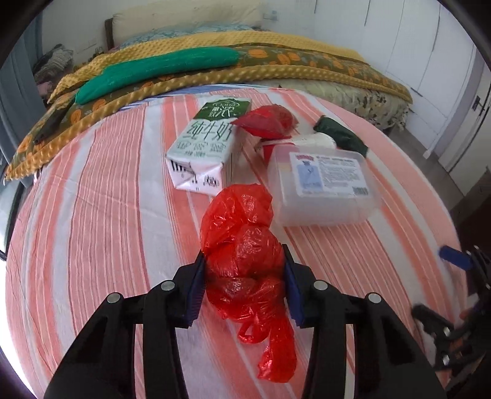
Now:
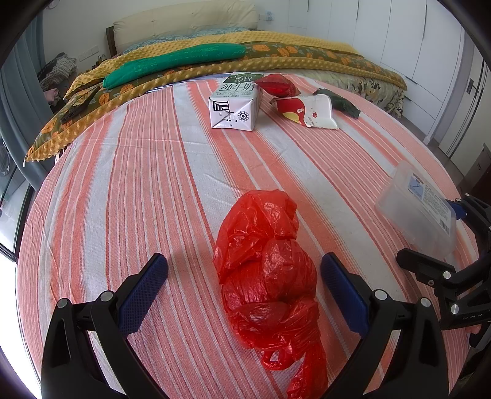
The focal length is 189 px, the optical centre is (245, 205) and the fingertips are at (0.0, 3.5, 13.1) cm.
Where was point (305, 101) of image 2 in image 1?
[302, 147]
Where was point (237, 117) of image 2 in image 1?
[205, 180]
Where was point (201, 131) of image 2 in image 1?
[162, 193]
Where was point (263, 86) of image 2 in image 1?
[246, 128]
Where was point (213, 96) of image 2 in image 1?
[172, 150]
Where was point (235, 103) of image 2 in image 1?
[199, 166]
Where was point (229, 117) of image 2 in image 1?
[195, 178]
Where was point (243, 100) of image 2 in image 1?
[209, 164]
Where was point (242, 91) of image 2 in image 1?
[212, 143]
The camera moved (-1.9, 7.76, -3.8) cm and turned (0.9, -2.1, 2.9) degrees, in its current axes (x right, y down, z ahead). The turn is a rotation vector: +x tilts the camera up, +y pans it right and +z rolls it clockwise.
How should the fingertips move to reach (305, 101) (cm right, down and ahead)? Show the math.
Same point in image 1: (302, 147)
Lens distortion: too large to triangulate
Depth by eye: about 20.4 cm
Right of the camera: about 7.7 cm
Down from the camera: about -13.3 cm
From the fingertips = (right, down, depth) - fingertips = (7.7, -13.3, 20.4) - (0.0, 3.5, 13.1) = (7.7, -16.8, 7.3) cm
Between the fingers? no
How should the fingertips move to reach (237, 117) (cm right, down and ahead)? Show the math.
Same point in image 1: (205, 180)
Lens distortion: too large to triangulate
Depth by eye: about 18.1 cm
Right of the camera: about -0.8 cm
Down from the camera: about -9.3 cm
From the fingertips = (right, down, depth) - fingertips = (-0.8, -9.3, 18.1) - (0.0, 3.5, 13.1) = (-0.8, -12.8, 5.0) cm
Between the fingers? no
